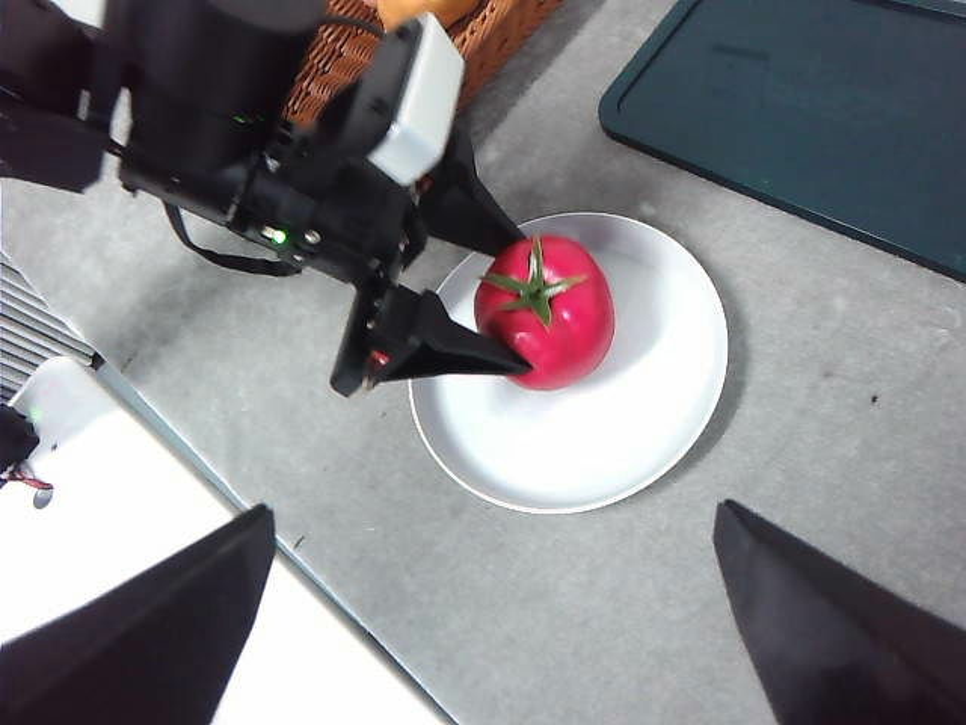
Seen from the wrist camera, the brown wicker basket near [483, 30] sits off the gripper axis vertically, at 11.1 cm up.
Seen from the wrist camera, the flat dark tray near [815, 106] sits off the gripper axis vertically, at 6.6 cm up.
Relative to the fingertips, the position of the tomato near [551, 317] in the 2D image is higher.
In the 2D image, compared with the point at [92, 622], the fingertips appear higher.
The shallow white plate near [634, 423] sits 25.8 cm from the gripper's fingertips.
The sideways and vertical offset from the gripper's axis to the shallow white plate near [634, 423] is 7.6 cm to the right and 9.4 cm down.
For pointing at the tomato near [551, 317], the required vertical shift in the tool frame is down.
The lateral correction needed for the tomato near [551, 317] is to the right.
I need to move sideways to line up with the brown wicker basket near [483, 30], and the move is 0.7 cm to the left.
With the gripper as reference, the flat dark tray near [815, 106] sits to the right.
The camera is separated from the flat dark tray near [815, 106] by 40.6 cm.
